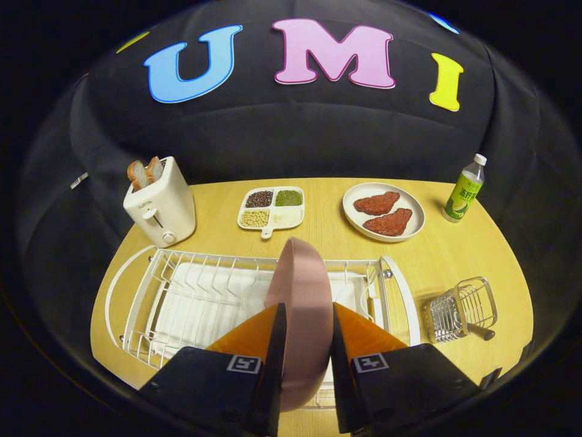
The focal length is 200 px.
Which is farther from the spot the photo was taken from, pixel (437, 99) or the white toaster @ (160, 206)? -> Pixel (437, 99).
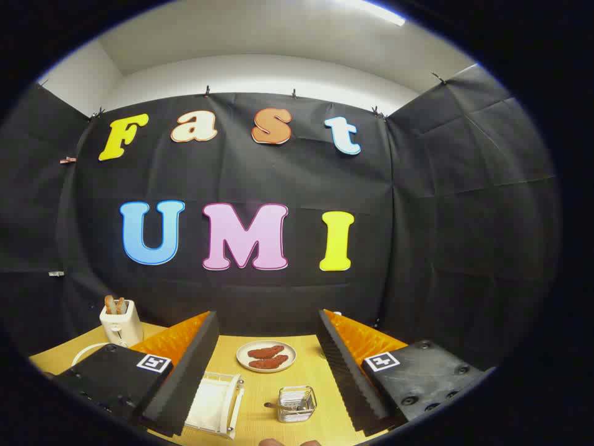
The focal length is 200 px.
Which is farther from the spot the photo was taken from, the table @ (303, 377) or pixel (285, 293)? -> Pixel (285, 293).
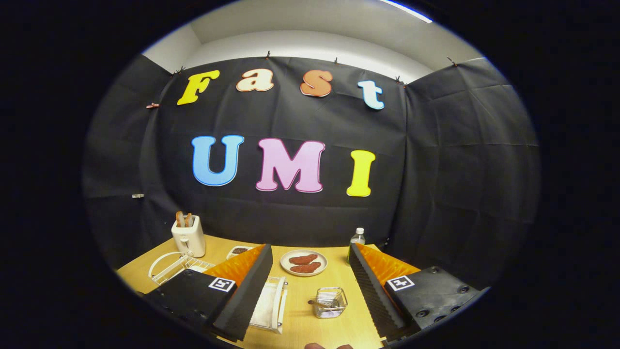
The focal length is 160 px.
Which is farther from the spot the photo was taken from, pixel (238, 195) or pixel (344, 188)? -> Pixel (344, 188).
